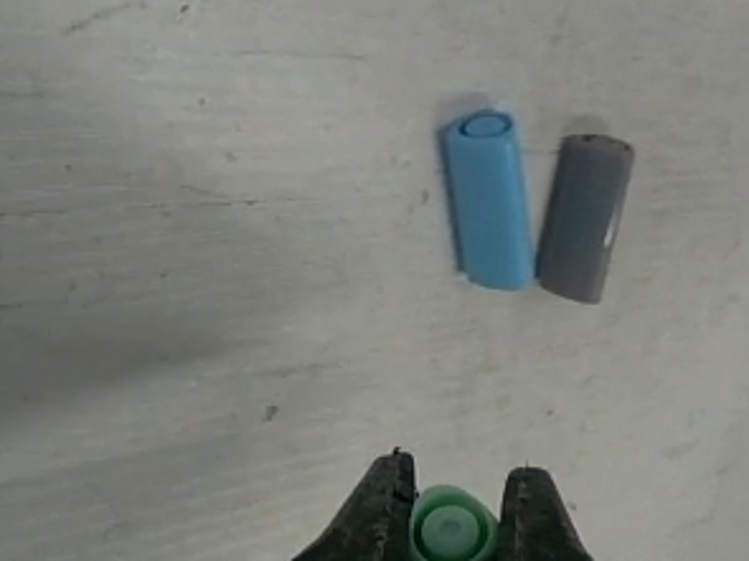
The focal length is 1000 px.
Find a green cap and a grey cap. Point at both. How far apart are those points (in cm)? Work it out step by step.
Green cap: at (455, 529), depth ≈ 12.0 cm
Grey cap: at (595, 163), depth ≈ 18.3 cm
Difference in the image plane ≈ 6.2 cm
Depth difference = 18.3 − 12.0 = 6.3 cm
Total distance = √(difference in the image plane² + depth difference²) = √(6.2² + 6.3²) = 8.8 cm
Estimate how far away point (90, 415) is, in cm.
15.3
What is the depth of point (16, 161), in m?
0.13
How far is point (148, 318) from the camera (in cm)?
15.1
